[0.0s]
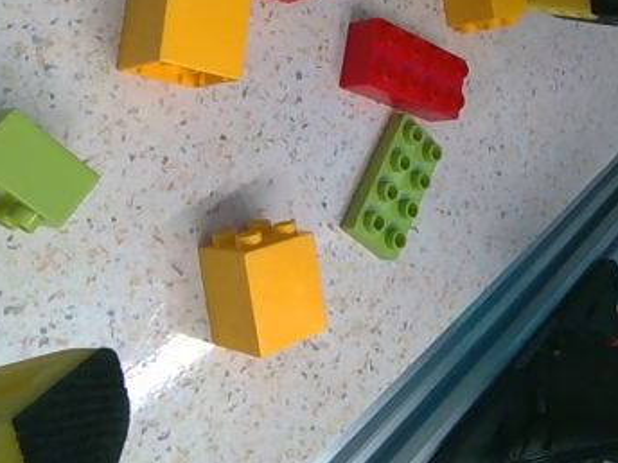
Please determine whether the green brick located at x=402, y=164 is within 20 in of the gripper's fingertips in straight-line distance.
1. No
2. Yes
2.
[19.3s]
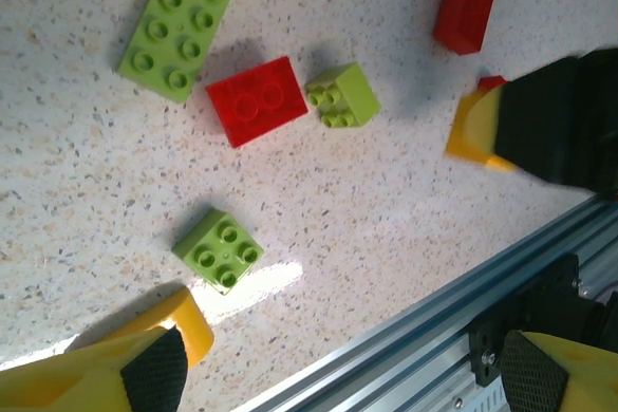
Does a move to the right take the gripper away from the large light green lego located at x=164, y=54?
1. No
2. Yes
2.
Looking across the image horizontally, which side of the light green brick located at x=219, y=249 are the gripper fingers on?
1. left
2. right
2.
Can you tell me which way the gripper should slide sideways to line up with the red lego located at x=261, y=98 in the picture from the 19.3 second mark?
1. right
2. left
2.
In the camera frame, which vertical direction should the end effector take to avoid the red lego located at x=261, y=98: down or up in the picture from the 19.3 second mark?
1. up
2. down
2.
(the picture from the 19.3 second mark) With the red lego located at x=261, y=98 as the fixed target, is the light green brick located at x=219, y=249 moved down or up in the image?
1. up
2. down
1.
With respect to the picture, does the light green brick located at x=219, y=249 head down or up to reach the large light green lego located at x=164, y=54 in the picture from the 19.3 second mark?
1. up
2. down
1.
